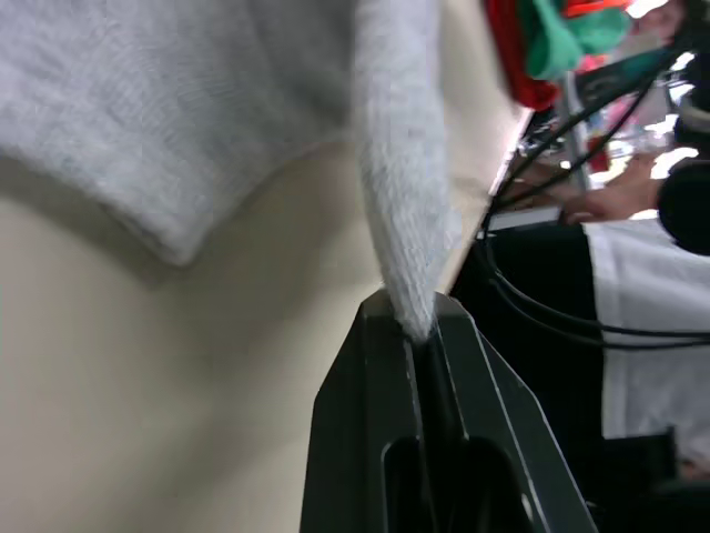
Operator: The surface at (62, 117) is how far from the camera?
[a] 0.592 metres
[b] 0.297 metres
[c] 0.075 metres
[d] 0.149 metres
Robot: [c]
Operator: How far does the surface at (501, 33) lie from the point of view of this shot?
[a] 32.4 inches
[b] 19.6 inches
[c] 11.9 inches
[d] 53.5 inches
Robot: [c]
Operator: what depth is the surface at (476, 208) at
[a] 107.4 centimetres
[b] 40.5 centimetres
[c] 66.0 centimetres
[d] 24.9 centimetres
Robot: [d]
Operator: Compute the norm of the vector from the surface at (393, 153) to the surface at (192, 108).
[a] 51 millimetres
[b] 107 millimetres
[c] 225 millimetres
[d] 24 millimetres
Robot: [a]
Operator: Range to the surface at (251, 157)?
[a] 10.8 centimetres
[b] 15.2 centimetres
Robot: [a]
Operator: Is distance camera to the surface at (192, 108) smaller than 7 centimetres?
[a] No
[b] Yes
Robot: [a]
